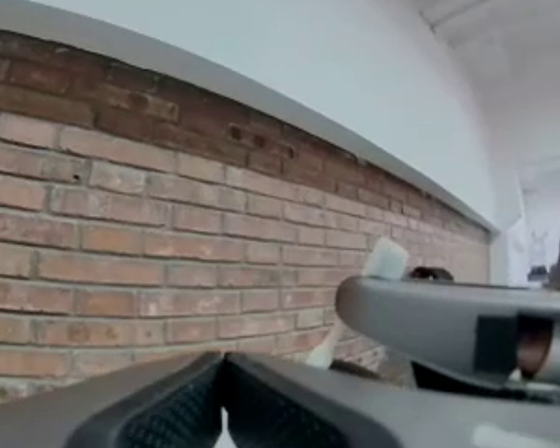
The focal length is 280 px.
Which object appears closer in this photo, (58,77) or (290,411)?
(290,411)

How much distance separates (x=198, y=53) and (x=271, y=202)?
384 mm

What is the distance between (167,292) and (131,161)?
0.865 feet

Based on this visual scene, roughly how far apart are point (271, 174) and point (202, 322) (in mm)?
392

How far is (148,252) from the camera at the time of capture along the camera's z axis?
0.484 meters

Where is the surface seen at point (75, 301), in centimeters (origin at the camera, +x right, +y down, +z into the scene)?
(-33.6, 13.7, 38.5)

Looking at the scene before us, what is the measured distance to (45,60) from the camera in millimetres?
360

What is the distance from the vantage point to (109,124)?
445 millimetres

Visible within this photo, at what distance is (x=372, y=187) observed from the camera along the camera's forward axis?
1.049 m

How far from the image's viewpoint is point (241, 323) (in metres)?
0.614

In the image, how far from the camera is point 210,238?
0.578 meters

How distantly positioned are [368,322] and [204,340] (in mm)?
526

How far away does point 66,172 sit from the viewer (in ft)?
1.276

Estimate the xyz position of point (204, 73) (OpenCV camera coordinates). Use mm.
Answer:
(-139, -298, 497)

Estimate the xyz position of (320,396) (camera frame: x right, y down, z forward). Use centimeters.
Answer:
(1.3, 4.8, 7.4)

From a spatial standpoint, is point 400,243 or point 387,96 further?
point 400,243

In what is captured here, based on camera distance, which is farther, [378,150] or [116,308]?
[378,150]

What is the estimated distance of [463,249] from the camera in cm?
188.7

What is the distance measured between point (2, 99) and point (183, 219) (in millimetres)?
415

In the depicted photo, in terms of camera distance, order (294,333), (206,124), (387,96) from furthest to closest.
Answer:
1. (387,96)
2. (294,333)
3. (206,124)

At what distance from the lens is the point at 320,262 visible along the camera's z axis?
810 millimetres

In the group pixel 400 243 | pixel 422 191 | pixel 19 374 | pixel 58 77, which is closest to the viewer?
pixel 19 374

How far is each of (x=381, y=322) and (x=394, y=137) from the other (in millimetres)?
980
